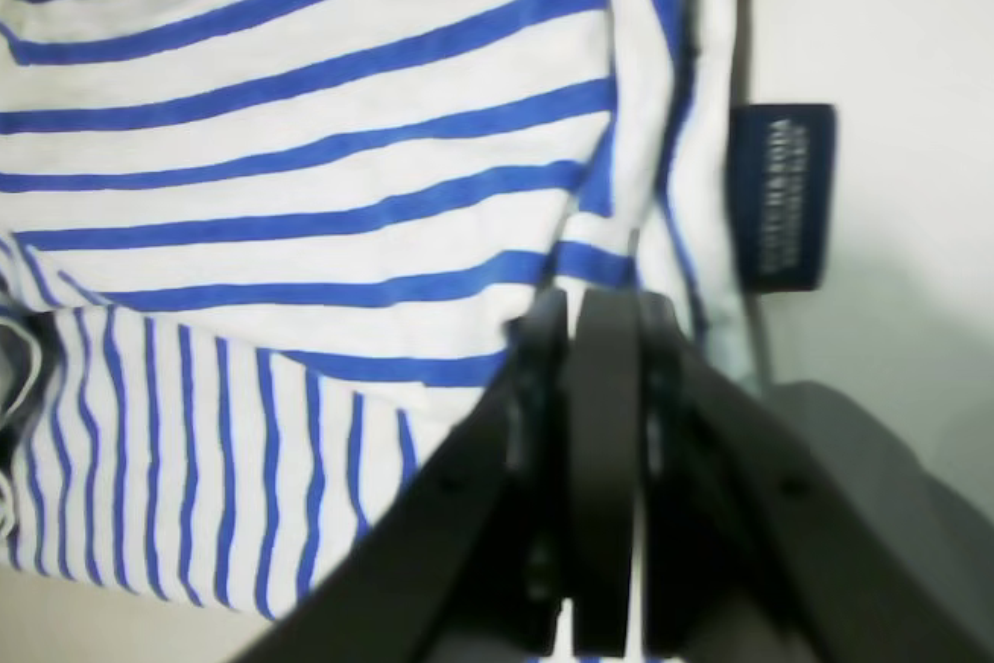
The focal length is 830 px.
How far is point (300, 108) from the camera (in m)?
0.205
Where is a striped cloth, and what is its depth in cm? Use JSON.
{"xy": [166, 207], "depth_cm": 23.2}
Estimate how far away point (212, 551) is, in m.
0.246
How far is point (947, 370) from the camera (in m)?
0.144
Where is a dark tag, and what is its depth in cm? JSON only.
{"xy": [780, 134], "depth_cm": 15.0}
